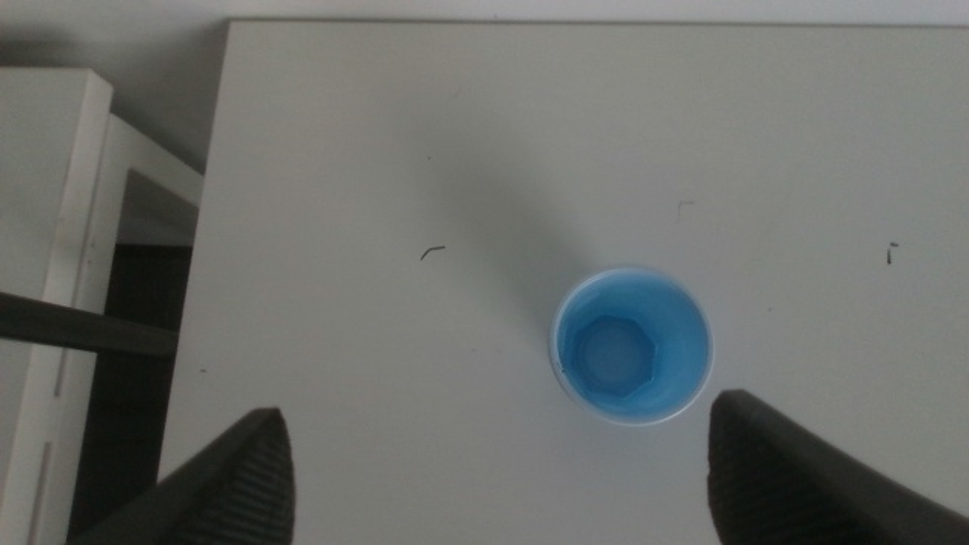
Question: Along the gripper's pointing direction, how far is the fingertip plane from the dark pole at column 38, row 323? Report lengths in inches. A rough figure will do.
Answer: about 6 inches

Question: The dark pole at column 38, row 323, left of the hand or right of it?
Answer: left

